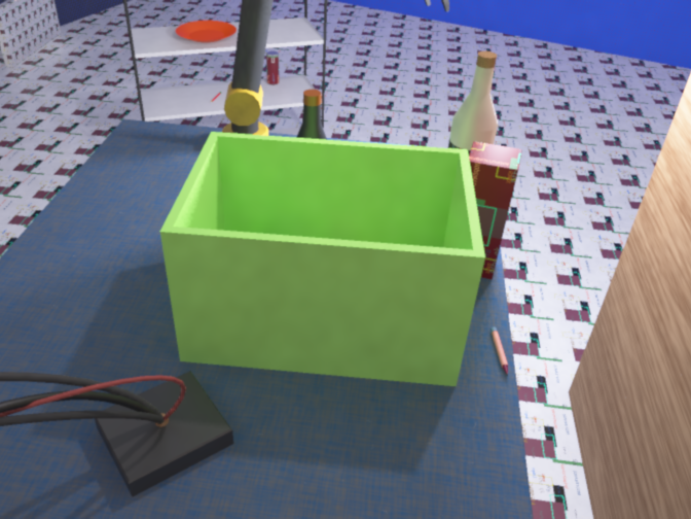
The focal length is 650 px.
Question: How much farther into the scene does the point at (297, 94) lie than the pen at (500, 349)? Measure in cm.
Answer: 179.7 centimeters

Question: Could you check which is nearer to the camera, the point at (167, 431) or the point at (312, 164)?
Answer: the point at (167, 431)

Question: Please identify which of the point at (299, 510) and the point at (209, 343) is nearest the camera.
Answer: the point at (299, 510)

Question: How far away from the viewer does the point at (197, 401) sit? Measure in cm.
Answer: 80.3 centimeters

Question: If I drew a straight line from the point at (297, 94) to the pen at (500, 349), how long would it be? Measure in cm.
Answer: 202.1 centimeters

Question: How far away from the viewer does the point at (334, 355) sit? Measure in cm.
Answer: 86.6 centimeters

